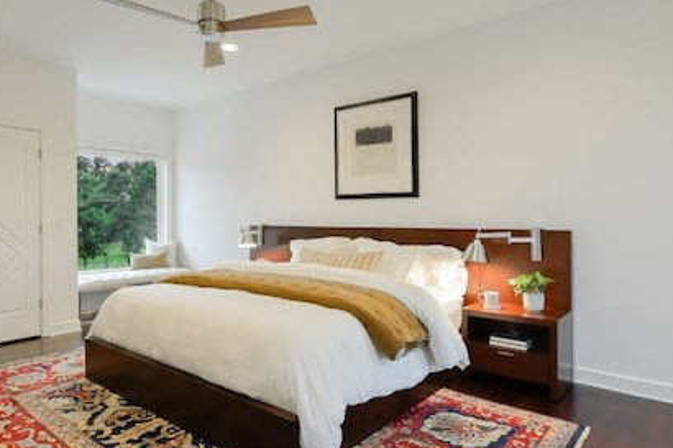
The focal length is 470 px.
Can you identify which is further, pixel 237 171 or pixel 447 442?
pixel 237 171

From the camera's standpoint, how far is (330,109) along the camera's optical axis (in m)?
4.76

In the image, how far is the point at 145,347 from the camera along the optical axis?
9.05 ft

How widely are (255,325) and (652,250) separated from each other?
2.58 m

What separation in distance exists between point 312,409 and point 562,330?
1996 millimetres

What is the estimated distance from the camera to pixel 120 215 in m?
6.05

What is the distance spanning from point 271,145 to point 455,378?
3.23m

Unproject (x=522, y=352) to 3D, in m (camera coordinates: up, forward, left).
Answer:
(-0.84, 3.24, -1.22)

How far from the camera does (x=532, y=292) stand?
10.9 feet

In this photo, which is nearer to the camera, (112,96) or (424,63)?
(424,63)

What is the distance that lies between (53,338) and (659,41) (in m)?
5.44

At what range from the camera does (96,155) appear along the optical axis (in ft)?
18.8

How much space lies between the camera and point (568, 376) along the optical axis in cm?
335

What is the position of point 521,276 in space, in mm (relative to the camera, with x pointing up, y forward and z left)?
(-371, 3473, -1300)

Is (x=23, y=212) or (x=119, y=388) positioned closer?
(x=119, y=388)

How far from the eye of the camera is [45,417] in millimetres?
2635

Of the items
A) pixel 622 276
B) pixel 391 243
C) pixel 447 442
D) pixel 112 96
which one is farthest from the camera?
pixel 112 96

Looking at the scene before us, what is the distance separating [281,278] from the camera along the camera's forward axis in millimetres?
3249

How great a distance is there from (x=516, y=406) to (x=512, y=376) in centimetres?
28

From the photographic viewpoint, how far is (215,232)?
5.96m

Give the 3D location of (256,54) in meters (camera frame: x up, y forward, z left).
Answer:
(1.60, 4.38, 0.77)

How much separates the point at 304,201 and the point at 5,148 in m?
2.90

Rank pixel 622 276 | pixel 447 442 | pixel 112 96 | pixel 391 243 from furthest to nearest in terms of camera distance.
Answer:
pixel 112 96 → pixel 391 243 → pixel 622 276 → pixel 447 442
